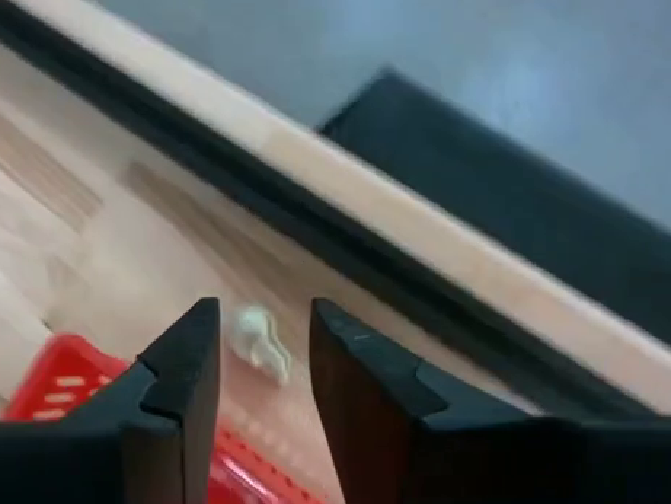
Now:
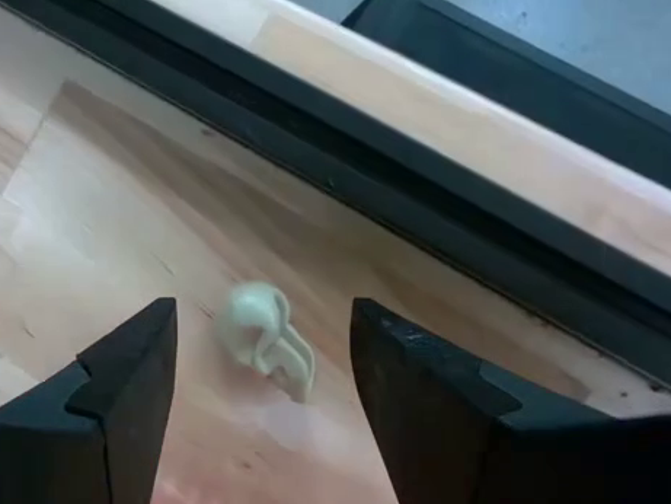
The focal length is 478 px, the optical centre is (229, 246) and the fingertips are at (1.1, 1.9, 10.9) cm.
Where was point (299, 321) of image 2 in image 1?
[281, 333]
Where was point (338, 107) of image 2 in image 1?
[311, 196]
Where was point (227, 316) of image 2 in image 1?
[233, 327]
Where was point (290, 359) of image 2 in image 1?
[273, 356]
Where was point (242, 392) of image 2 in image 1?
[239, 378]
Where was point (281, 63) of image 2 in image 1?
[277, 165]
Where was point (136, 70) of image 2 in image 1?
[181, 158]
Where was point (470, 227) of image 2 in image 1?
[393, 278]
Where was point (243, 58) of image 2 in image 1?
[252, 160]
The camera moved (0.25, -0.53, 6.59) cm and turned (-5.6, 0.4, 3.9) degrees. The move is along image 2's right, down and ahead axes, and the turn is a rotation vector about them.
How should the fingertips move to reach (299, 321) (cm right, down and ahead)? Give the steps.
In image 1: (281, 333)
Lens distortion: small
With the camera's turn undone = (281, 333) rotated by (5.6, -0.4, -3.9) degrees = (281, 282)
Disparity in y = 282 - 321 = -39 px
Pixels from centre = 282 - 246 = 36 px
Depth = (focal length * move down - pixels from centre * move ahead) / disparity = (478 * (-0.53) - 36 * 6.59) / (-39) = (-253.34 - 237.24) / (-39) = -490.58 / (-39) = 12.6 cm
Right of the camera = (x - centre x) * depth / focal length = (299 - 229) * 12.6 / 478 = 1.8 cm
Down from the camera = (y - centre y) * depth / focal length = (321 - 246) * 12.6 / 478 = 2.0 cm
From the fingertips = (right, down, depth) - fingertips = (1.8, 2.0, 12.6) - (1.1, 1.9, 10.9) = (0.7, 0.1, 1.7) cm
If I closed now, would that point be between the fingertips? no
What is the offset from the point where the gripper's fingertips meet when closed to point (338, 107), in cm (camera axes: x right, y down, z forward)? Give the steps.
In image 1: (311, 196)
Lens distortion: small
With the camera's turn undone = (311, 196) rotated by (5.6, -0.4, -3.9) degrees = (304, 143)
Disparity in y = 143 - 107 = 36 px
Pixels from centre = 143 - 246 = -103 px
Depth = (focal length * move down - pixels from centre * move ahead) / disparity = (478 * (-0.53) - (-103) * 6.59) / 36 = (-253.34 - (-678.77)) / 36 = 425.43 / 36 = 11.8 cm
Right of the camera = (x - centre x) * depth / focal length = (338 - 229) * 11.8 / 478 = 2.7 cm
Down from the camera = (y - centre y) * depth / focal length = (107 - 246) * 11.8 / 478 = -3.4 cm
From the fingertips = (right, down, depth) - fingertips = (2.7, -3.4, 11.8) - (1.1, 1.9, 10.9) = (1.6, -5.3, 0.9) cm
If I closed now, would that point be between the fingertips? no
